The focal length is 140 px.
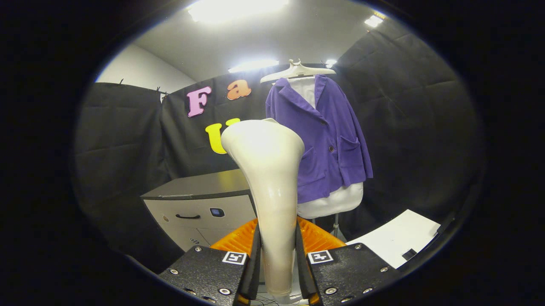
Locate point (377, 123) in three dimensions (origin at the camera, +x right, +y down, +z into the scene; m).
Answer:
(0.713, -0.289, 0.770)

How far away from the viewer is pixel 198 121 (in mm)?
1010

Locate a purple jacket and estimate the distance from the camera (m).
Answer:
(330, 140), 0.499 m

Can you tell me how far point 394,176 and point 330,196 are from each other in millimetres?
584

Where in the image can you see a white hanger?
(298, 72)

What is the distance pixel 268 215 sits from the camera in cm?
11.1

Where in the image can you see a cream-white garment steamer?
[270, 178]

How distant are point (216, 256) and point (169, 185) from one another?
664 millimetres

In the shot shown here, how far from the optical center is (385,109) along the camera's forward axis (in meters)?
0.66

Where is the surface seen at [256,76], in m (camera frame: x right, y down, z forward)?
(-0.169, -0.815, 0.999)

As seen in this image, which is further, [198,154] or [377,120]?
[198,154]

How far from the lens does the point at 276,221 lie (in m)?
0.11

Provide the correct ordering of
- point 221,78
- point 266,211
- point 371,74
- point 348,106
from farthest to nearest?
1. point 221,78
2. point 371,74
3. point 348,106
4. point 266,211

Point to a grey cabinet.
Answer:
(205, 203)

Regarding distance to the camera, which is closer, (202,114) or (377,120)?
(377,120)

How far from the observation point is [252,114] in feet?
3.32

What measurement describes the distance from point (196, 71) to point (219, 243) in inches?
123.33

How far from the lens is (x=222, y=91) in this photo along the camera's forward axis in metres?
1.01

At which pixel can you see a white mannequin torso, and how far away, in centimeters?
(336,201), 50.9 centimeters

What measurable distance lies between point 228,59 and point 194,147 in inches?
84.51

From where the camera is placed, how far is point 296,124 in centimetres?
51.0

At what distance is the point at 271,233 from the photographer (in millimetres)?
103
